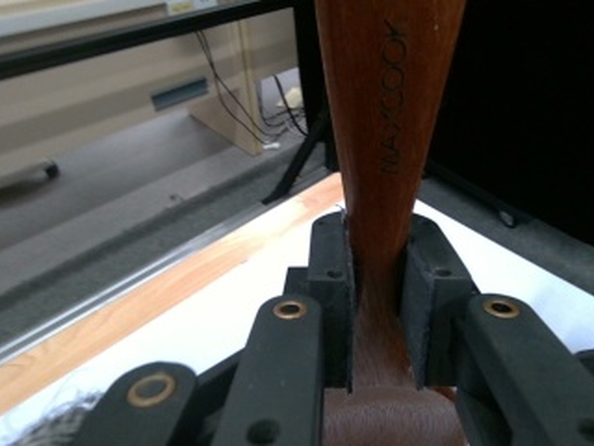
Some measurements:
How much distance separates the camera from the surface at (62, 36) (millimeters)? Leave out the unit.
1170
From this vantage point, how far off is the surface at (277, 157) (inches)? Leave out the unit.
73
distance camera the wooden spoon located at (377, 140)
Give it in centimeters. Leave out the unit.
7
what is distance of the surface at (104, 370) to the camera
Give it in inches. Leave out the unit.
17
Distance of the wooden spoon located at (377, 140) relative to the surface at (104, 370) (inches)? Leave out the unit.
18
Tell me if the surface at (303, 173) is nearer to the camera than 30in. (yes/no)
no
